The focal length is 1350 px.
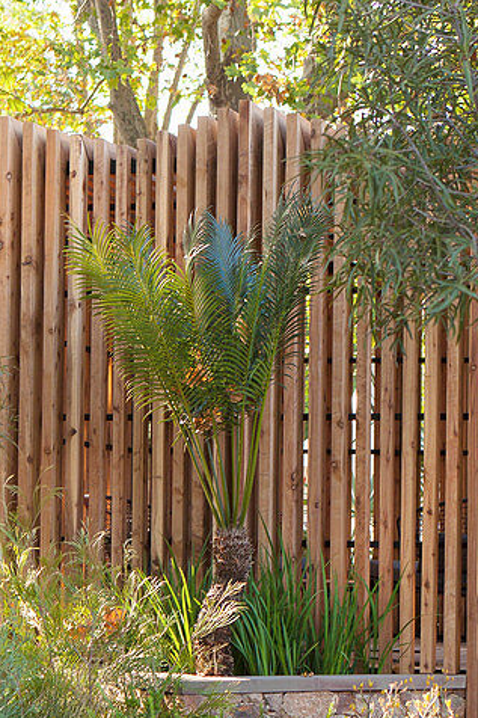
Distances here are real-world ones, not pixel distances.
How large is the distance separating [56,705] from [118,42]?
879 centimetres

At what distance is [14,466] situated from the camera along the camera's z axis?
309 inches

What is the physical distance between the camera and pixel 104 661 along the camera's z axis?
546 cm

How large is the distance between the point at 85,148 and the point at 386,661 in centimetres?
338

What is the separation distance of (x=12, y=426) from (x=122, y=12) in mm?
6341

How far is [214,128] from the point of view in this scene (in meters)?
7.37

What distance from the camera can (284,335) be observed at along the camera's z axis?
22.3 feet

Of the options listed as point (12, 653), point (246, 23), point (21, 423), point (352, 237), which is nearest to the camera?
point (352, 237)

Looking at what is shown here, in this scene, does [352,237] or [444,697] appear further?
[444,697]

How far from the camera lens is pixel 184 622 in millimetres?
6012

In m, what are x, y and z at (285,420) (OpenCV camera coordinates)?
(0.24, 0.32, 6.94)

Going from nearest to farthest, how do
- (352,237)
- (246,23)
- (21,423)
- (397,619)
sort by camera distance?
(352,237) < (397,619) < (21,423) < (246,23)

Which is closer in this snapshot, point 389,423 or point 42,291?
point 389,423

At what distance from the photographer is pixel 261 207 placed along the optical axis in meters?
7.23

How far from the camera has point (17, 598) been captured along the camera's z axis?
6.10 metres

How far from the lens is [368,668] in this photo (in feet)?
21.0

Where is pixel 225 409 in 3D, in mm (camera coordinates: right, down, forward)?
(-67, 248, 6602)

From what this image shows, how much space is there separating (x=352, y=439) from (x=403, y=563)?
75 cm

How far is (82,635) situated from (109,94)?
893cm

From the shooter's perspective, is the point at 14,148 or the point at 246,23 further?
the point at 246,23

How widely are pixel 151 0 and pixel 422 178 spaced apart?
10841mm

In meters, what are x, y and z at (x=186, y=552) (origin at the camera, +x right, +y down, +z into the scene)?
(-0.28, 1.03, 7.10)

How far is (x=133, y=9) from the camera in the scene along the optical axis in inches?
534
